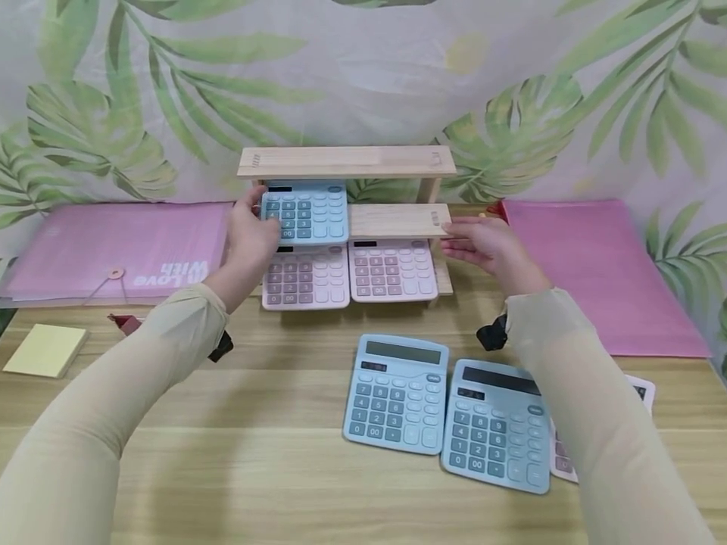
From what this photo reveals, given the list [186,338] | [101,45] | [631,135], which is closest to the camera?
[186,338]

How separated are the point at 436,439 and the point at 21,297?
0.642 meters

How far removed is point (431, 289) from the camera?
1.682ft

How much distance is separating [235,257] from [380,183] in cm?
36.1

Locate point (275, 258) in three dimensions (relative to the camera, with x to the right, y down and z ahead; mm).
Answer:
(-126, -22, 519)

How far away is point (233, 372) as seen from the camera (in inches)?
19.09

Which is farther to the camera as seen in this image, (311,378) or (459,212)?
(459,212)

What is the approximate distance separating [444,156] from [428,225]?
0.108 m

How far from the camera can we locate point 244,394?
1.546 ft

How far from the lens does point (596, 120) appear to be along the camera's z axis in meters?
0.559

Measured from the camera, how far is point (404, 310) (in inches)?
22.12

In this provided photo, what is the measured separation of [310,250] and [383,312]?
152 mm

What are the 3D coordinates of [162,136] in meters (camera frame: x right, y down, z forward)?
(-0.288, -0.218, 0.513)

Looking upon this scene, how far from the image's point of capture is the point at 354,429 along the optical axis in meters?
0.445

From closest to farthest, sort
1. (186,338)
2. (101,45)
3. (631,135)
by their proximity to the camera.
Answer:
1. (186,338)
2. (101,45)
3. (631,135)

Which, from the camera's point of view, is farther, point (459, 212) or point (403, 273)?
point (459, 212)

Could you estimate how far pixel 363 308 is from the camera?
21.98 inches

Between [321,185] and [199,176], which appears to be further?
[199,176]

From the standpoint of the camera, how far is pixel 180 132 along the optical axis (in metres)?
0.513

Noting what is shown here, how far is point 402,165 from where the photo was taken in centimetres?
51.4

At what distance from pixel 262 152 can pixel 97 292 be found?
0.349 meters

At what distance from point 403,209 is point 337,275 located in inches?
5.73

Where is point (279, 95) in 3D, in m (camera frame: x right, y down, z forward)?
(-0.115, -0.271, 0.501)
